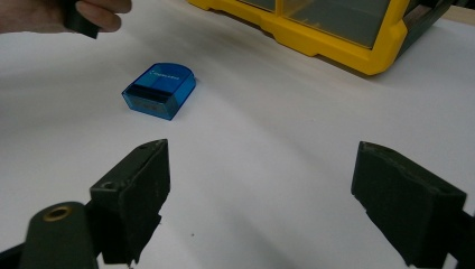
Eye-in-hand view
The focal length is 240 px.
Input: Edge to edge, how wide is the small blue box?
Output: about 6.3 centimeters
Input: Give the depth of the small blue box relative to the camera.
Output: about 22.5 centimeters
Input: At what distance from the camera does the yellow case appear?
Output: about 22.4 centimeters
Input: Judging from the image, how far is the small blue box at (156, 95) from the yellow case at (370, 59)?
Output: about 20.1 centimeters
